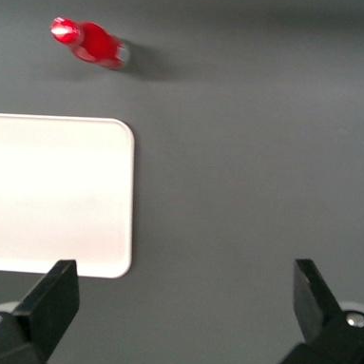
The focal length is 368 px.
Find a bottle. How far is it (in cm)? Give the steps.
Position in the image: (91, 43)
Edges: (78, 57), (100, 26)
Span in pixels = √((100 − 78)² + (57 − 26)²) = 38 px
Physical span ≈ 4.9 cm
Distance = focal length × physical span / span in pixels = 368 × 4.9 / 38 = 47.5 cm
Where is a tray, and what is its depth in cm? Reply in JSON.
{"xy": [21, 193], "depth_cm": 60.6}
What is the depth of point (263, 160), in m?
0.592
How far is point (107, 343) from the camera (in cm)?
61.8
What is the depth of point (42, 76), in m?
0.595
